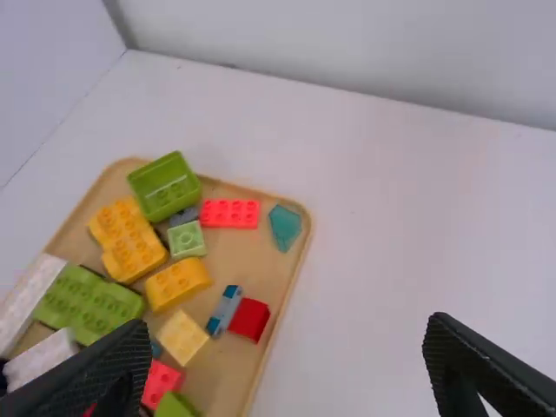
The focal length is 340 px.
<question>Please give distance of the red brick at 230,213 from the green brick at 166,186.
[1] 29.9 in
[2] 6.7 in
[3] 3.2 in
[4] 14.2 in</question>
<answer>3</answer>
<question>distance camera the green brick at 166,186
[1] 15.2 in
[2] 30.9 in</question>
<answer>1</answer>
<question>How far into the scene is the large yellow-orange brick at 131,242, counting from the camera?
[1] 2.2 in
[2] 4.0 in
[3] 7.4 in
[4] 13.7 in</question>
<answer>4</answer>
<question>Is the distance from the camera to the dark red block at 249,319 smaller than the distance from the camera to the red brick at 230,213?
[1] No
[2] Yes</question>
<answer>2</answer>
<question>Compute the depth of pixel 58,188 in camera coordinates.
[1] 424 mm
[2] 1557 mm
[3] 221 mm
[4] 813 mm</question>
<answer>1</answer>
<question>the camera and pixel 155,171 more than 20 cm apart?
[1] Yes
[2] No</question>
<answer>1</answer>
